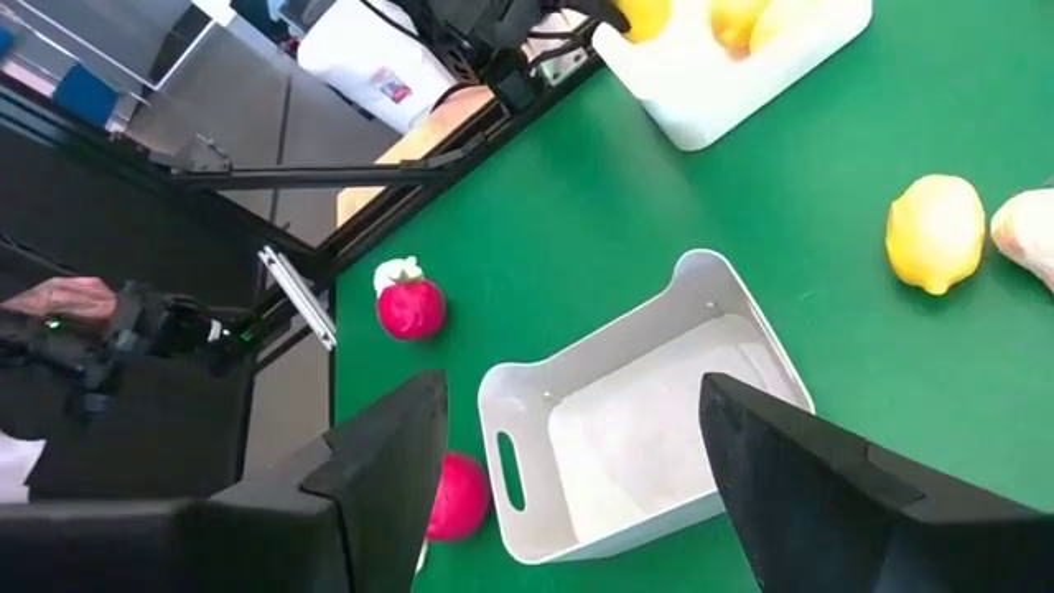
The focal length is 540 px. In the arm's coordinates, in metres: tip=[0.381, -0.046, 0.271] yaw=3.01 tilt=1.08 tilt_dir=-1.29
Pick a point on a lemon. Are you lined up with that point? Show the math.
Lemon: pixel (934, 224)
Spot straight below the gripper: (846, 553)
Offset right in the picture ≈ 0.098 m
Offset up in the picture ≈ 0.153 m
Picture right, in the arm's axes = (cos(yaw), sin(yaw)) = (cos(3.01), sin(3.01)) = (-0.991, 0.131)
Picture up, in the arm's axes = (-sin(yaw), cos(yaw)) = (-0.131, -0.991)
Move = offset right · picture right + offset up · picture up = 0.098 · (-0.991, 0.131) + 0.153 · (-0.131, -0.991) = (-0.117, -0.139) m
New position = tip + move = (0.381, -0.046) + (-0.117, -0.139) = (0.264, -0.185) m
Distance to move = √((-0.117)² + (-0.139)²) = 0.182 m
Lined up (within 0.02 m)? 0.182 ≥ 0.02, so no
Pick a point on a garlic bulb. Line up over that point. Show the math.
Garlic bulb: pixel (1023, 221)
Spot straight below the gripper: (846, 553)
Offset right in the picture ≈ 0.133 m
Offset up in the picture ≈ 0.142 m
Picture right, in the arm's axes = (cos(yaw), sin(yaw)) = (cos(3.01), sin(3.01)) = (-0.991, 0.131)
Picture up, in the arm's axes = (-sin(yaw), cos(yaw)) = (-0.131, -0.991)
Move = offset right · picture right + offset up · picture up = 0.133 · (-0.991, 0.131) + 0.142 · (-0.131, -0.991) = (-0.150, -0.123) m
New position = tip + move = (0.381, -0.046) + (-0.150, -0.123) = (0.231, -0.169) m
Distance to move = √((-0.150)² + (-0.123)²) = 0.194 m
Lined up to begin with (within 0.02 m)? 0.194 ≥ 0.02, so no
